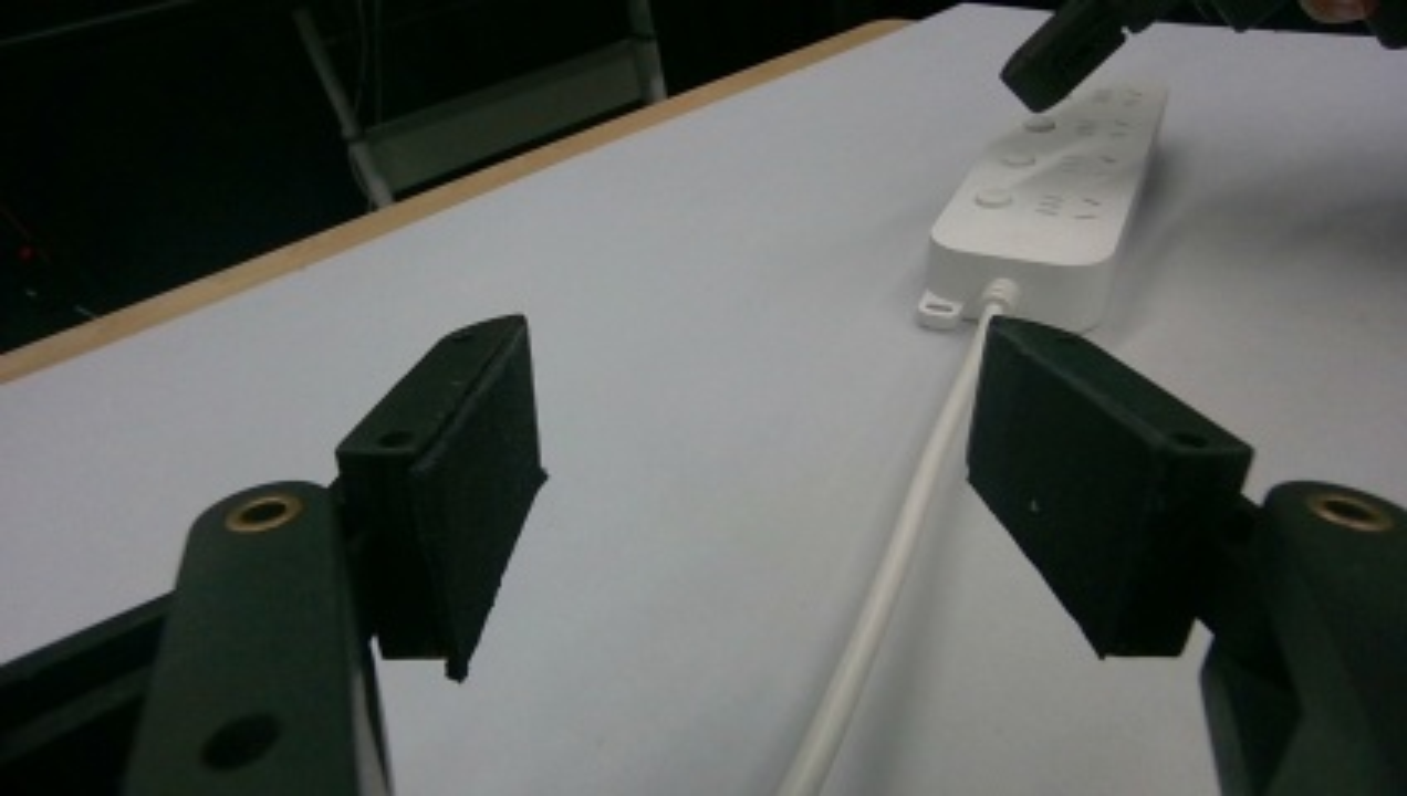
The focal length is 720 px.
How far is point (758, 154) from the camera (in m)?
0.471
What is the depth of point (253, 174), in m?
1.537
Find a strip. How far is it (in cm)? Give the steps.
Position in the image: (1050, 203)
Endpoints: (963, 181), (1128, 233)
Apparent size = sqrt((1128 - 963)^2 + (233 - 181)^2) = 173 px
Physical size: about 7.5 cm
Depth = focal length * physical size / apparent size = 720 * 7.5 / 173 = 31.2 cm
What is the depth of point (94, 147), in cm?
141.9
